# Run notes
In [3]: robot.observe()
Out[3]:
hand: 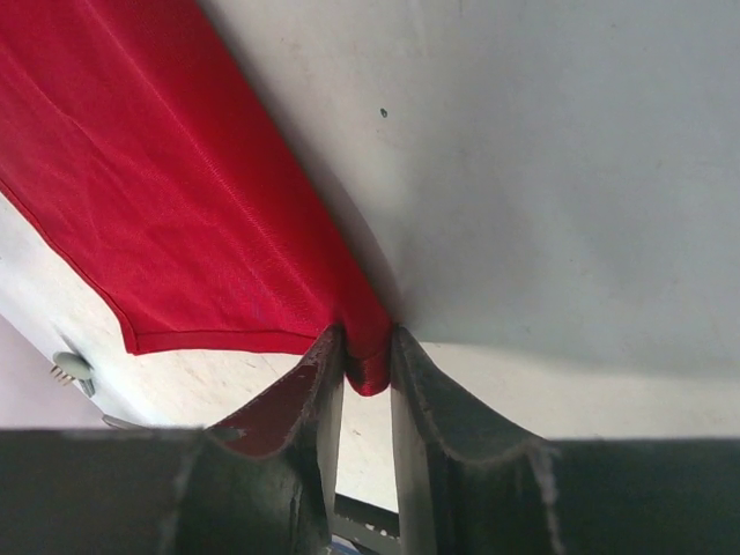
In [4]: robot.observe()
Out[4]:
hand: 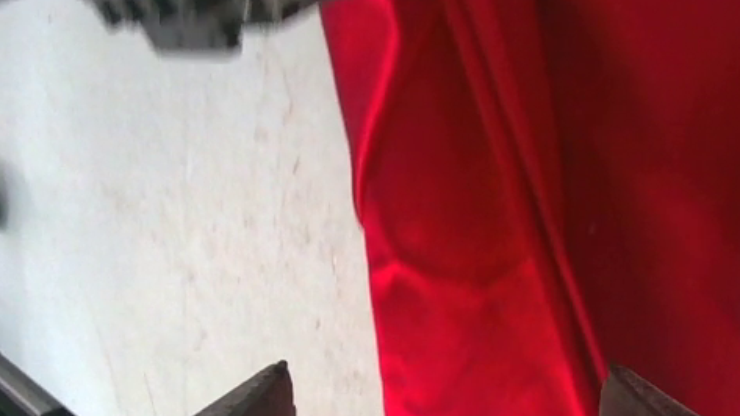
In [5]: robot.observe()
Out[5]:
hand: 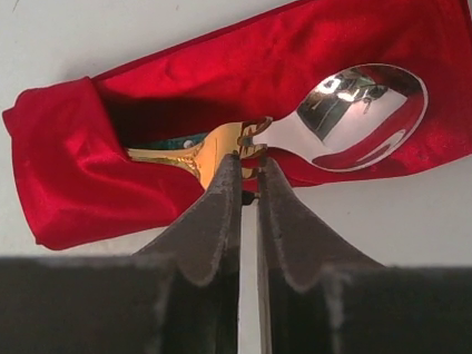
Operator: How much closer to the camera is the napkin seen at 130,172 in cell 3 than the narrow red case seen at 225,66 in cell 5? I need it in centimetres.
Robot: 3.5 cm
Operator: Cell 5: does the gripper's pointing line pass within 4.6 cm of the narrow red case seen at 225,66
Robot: yes
